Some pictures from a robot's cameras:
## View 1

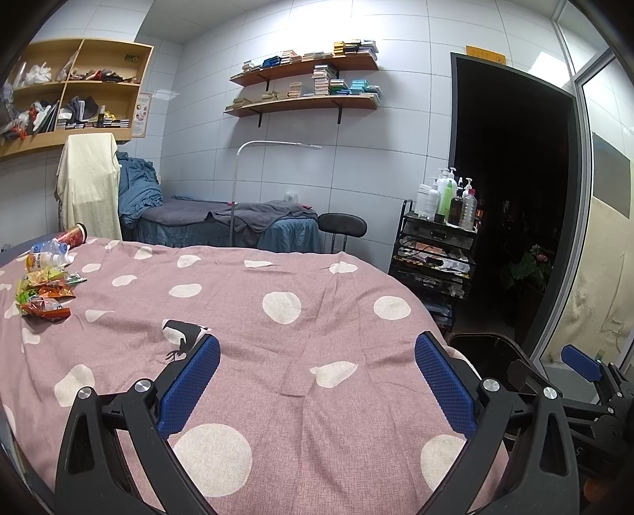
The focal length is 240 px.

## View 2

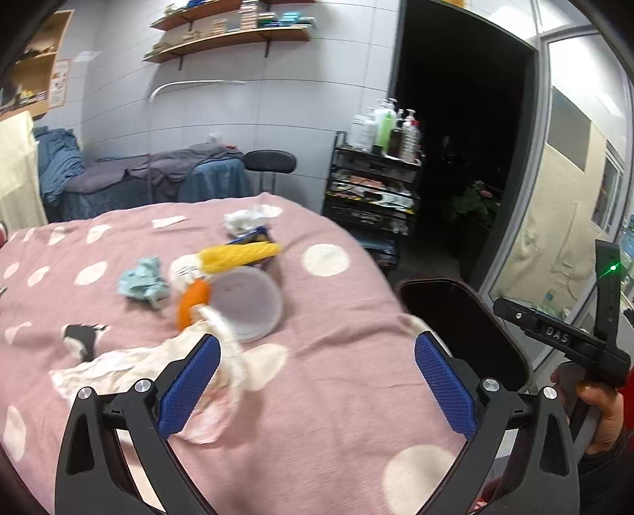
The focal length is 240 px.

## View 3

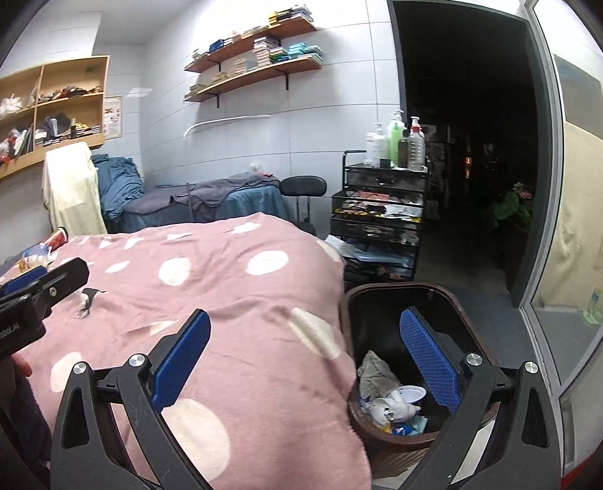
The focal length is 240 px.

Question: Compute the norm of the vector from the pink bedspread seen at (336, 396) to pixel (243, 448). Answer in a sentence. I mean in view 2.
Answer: Taking depth into account, the pink bedspread seen at (336, 396) and pixel (243, 448) are 0.08 m apart.

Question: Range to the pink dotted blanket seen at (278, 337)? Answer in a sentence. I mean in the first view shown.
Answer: From the look of it, the pink dotted blanket seen at (278, 337) is 0.36 m from the camera.

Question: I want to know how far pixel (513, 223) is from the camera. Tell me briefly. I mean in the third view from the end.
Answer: Pixel (513, 223) is at a depth of 2.33 m.

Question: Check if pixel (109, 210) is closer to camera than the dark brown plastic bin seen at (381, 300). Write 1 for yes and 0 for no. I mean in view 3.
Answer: 0

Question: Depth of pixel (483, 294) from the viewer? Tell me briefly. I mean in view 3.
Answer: The camera sees pixel (483, 294) at a depth of 1.32 m.

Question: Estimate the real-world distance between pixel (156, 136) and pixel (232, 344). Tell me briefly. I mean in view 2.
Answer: Going straight from pixel (156, 136) to pixel (232, 344) covers 1.97 m.

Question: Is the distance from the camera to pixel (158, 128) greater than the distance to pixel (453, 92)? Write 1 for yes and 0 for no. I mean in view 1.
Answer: 1

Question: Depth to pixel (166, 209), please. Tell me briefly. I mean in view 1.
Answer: The range from the camera to pixel (166, 209) is 1.51 m.

